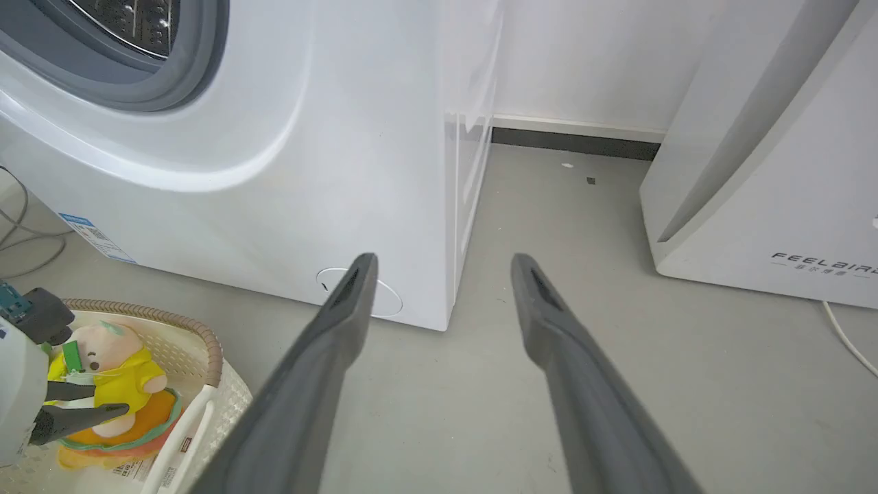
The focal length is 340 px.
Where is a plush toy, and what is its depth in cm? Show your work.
Position in the image: (105, 359)
Edges: (66, 343), (143, 407)
Size in the image = √((143 − 66)² + (407 − 343)²) = 100 px
True size ≈ 10.0 cm
Distance from the camera = focal length × true size / size in the image = 340 × 10.0 / 100 = 34.0 cm
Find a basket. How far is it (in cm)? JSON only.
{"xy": [178, 338], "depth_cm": 36.4}
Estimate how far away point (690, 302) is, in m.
0.51
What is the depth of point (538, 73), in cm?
66.3
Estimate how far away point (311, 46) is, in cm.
20.4
